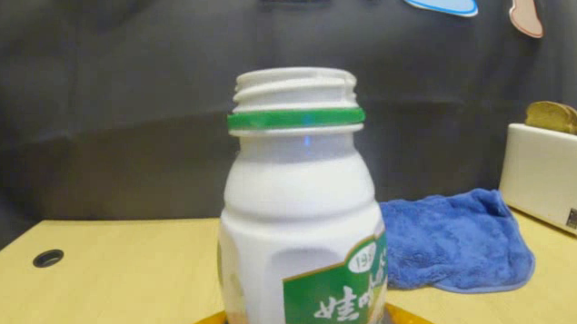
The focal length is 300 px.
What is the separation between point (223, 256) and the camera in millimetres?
85

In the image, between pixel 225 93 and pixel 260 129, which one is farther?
pixel 225 93

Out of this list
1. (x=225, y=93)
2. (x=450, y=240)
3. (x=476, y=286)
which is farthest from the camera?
(x=225, y=93)

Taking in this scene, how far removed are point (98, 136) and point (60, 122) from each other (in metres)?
0.082

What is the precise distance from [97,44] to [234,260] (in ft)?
1.391

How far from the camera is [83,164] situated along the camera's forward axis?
356mm

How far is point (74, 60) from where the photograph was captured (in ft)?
1.051

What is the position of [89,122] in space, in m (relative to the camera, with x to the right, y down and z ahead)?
(-0.285, -0.071, 0.344)

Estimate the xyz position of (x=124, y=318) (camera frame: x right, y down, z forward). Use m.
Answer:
(-0.146, 0.150, 0.189)

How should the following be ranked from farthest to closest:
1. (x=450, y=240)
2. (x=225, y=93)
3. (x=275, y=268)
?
1. (x=225, y=93)
2. (x=450, y=240)
3. (x=275, y=268)

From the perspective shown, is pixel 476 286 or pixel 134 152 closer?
pixel 476 286

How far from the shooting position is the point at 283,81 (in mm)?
77

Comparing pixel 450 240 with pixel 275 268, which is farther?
pixel 450 240

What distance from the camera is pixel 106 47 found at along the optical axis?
1.064ft

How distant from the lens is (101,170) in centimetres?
36.1

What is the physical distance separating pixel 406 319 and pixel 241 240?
0.291ft

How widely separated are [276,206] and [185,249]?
0.289 meters

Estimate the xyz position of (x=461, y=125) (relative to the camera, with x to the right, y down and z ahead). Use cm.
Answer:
(26.7, -7.0, 39.4)

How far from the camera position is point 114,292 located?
0.735ft

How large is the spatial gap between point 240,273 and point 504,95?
0.508 m

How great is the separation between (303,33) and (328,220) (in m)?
0.347

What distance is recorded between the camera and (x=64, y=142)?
344 millimetres

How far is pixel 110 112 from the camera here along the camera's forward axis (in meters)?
0.345
